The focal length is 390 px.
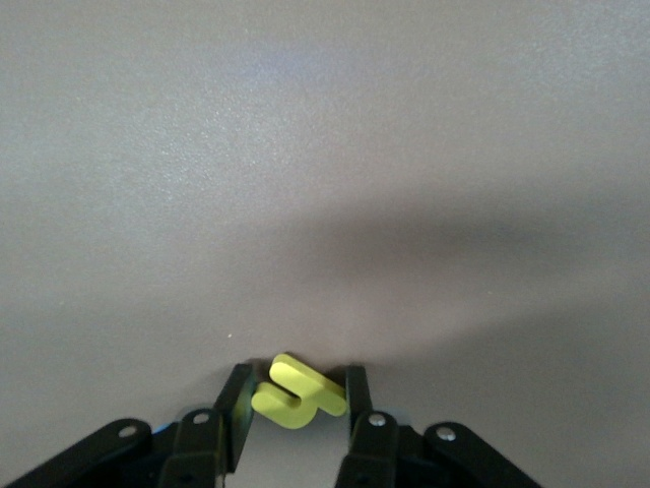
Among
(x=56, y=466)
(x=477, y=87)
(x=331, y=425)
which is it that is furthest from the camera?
(x=331, y=425)

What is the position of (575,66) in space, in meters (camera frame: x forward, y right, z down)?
(0.138, 0.088, -0.063)

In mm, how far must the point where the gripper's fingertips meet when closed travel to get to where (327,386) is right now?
16

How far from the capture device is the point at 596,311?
0.149 m

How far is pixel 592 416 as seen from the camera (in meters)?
0.155

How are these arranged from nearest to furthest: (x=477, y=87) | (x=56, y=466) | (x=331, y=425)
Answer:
1. (x=56, y=466)
2. (x=477, y=87)
3. (x=331, y=425)

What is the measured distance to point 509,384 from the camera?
0.156 meters

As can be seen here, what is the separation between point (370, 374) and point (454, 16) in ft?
0.452

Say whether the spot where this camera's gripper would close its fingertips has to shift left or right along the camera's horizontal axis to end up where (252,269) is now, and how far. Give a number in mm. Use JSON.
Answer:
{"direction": "left", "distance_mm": 19}

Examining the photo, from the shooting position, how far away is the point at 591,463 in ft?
0.518

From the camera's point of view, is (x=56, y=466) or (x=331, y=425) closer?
(x=56, y=466)

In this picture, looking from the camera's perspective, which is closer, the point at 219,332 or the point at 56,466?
the point at 56,466

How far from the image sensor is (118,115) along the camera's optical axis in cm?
15.1

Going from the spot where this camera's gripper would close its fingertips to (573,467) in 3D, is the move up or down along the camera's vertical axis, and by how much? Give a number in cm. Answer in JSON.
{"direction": "down", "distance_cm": 3.0}

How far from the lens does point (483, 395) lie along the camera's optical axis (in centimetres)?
15.7

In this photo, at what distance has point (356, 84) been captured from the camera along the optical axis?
14.4cm

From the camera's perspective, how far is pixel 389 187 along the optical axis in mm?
148

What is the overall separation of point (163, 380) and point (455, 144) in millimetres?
151

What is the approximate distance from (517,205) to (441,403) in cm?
8.3

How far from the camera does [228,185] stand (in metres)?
0.152

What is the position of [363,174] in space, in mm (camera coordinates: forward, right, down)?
(148, 13, -27)

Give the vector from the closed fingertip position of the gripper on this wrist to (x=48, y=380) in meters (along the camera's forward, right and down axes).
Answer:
(0.005, -0.110, -0.001)

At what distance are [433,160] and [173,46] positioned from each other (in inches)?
4.18

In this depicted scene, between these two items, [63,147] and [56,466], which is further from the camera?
[63,147]

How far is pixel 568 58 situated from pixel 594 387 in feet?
0.410

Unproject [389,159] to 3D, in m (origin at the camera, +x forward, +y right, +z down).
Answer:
(0.147, 0.023, -0.032)

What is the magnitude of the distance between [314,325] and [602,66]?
141 millimetres
